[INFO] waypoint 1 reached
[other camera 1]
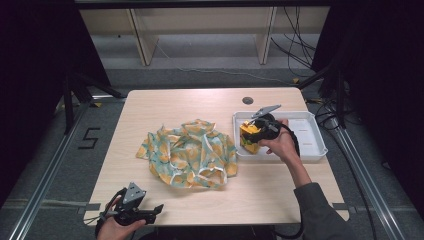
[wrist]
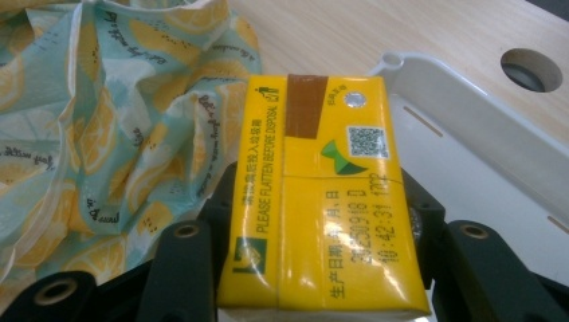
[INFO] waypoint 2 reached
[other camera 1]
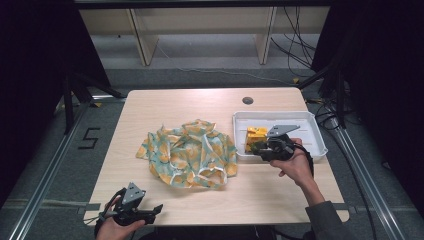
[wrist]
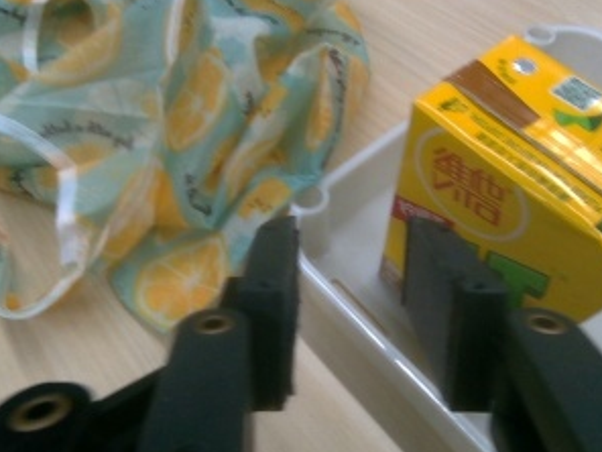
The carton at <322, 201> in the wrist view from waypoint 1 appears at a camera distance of 0.073m.
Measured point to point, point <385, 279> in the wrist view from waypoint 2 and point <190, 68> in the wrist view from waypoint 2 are 0.134m apart.
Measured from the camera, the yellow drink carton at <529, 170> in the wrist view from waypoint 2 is 0.099m away.
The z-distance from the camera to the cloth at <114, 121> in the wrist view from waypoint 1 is 0.145m.
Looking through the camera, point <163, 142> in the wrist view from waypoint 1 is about 0.149m away.
